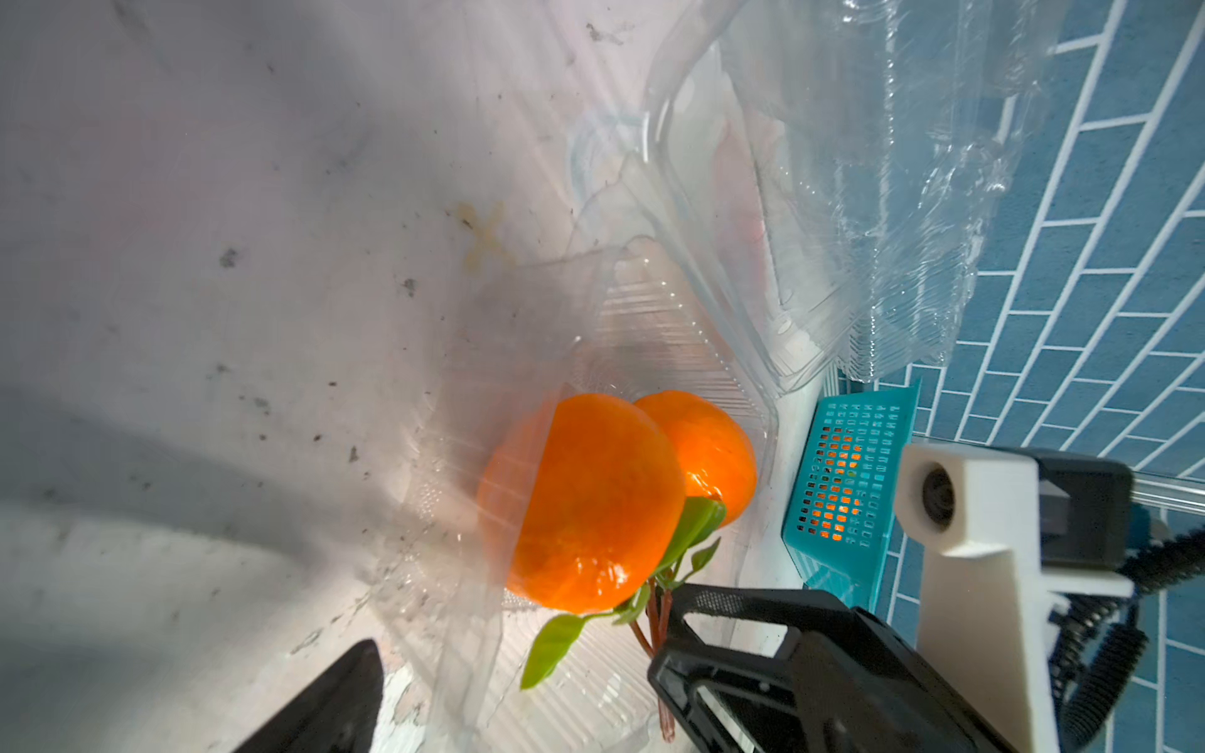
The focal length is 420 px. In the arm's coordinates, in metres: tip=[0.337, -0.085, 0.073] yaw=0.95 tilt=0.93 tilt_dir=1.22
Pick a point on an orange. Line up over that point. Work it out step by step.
Orange: pixel (713, 445)
Where the gripper would land: (443, 548)
Offset right in the picture ≈ 0.089 m
Offset up in the picture ≈ 0.015 m
Picture right, in the arm's axes = (cos(yaw), sin(yaw)) = (cos(0.95), sin(0.95)) = (0.582, 0.813)
Picture up, in the arm's axes = (-sin(yaw), cos(yaw)) = (-0.813, 0.582)
Move = offset right · picture right + offset up · picture up = 0.089 · (0.582, 0.813) + 0.015 · (-0.813, 0.582) = (0.040, 0.081) m
New position = tip + move = (0.337, -0.085) + (0.040, 0.081) = (0.377, -0.004) m
Length of the move = √(0.040² + 0.081²) = 0.090 m
Already lined up (within 0.02 m)? 0.090 ≥ 0.02, so no
